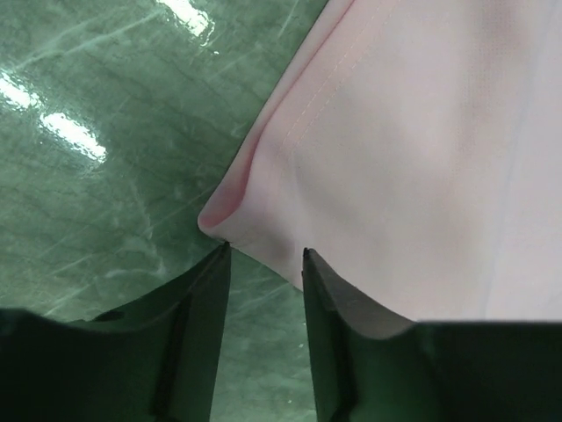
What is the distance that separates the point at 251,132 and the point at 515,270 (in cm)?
21.3

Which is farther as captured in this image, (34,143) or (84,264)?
(84,264)

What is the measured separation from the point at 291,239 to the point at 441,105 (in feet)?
0.320

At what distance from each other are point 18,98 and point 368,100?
0.133 meters

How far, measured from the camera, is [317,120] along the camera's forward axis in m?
0.149

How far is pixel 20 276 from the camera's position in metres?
0.134

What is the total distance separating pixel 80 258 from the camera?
5.45 inches

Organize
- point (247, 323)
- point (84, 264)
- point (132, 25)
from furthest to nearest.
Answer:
point (247, 323) → point (84, 264) → point (132, 25)

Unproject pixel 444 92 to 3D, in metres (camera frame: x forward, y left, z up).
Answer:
(0.163, -0.079, 0.058)

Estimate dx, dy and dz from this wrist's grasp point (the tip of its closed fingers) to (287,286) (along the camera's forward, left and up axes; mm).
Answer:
(29, -10, -20)

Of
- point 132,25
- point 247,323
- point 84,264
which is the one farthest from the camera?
point 247,323

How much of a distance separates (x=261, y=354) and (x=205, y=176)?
0.107 metres

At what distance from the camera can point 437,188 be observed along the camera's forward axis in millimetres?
185

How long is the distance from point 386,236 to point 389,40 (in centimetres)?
9.6

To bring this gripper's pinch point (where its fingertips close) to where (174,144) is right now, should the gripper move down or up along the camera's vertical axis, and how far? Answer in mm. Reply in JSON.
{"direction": "up", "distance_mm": 44}

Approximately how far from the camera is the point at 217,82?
0.130 m

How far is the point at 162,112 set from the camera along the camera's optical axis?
128 mm

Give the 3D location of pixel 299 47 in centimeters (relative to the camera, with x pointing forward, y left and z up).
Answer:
(13.5, -0.8, 6.5)

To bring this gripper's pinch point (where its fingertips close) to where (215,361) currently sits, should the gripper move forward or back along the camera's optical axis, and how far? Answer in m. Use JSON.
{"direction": "back", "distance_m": 0.031}

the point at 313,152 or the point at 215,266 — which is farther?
the point at 313,152

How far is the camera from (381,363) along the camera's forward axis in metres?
0.044

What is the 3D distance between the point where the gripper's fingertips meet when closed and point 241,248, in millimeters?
17

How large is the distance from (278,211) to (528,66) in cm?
14.8

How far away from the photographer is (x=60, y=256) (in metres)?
0.136

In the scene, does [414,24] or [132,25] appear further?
[414,24]

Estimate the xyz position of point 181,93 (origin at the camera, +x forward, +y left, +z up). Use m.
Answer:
(0.128, 0.037, 0.045)

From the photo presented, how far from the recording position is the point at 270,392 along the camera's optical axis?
204mm
